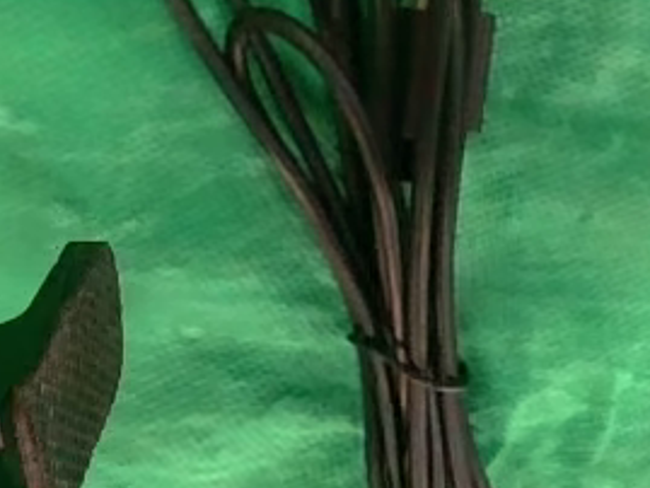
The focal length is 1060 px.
The z-distance from the camera to the spot at pixel (276,414) is 18 centimetres.
As far as I can tell, the spot at pixel (129,189) is 17 centimetres from the camera.
The spot at pixel (129,189) and the spot at pixel (600,312) sit about 8 centimetres from each other.
The distance between the lens and the spot at pixel (600,312) is 18 centimetres.
Looking through the camera, the spot at pixel (501,237) is about 17 centimetres away.
The distance between the lens and the spot at pixel (448,235) is 16 centimetres.
The z-distance from the camera to the spot at pixel (182,228) is 17 centimetres.
